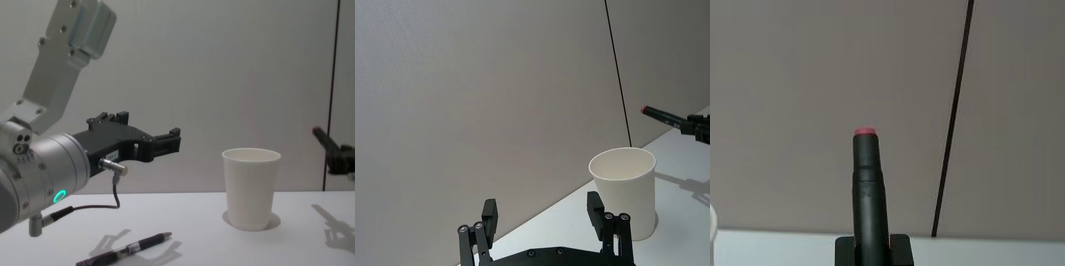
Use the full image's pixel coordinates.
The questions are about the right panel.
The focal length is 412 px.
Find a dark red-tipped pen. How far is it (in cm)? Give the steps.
Location: (866, 194)
Edge pixels: (853, 230), (887, 229)
Span in the image = sqrt((887 - 853)^2 + (230 - 229)^2) = 34 px
Physical span: about 1.3 cm
Depth = focal length * physical span / span in the image = 412 * 1.3 / 34 = 15.8 cm
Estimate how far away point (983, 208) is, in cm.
35.9
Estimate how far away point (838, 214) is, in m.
0.365
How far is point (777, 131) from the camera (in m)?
0.332
